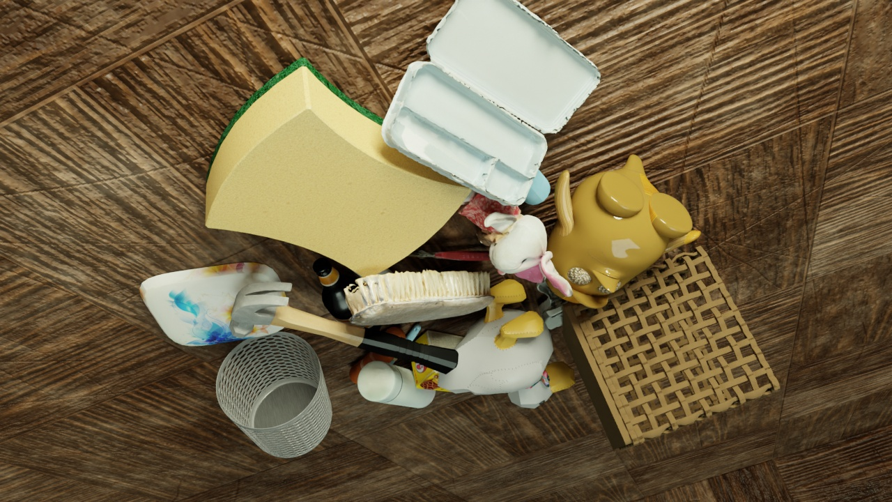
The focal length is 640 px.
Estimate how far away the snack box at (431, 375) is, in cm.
112.3
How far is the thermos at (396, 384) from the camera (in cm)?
112.0
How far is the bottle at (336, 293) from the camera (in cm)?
91.8
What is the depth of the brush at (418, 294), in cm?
88.6
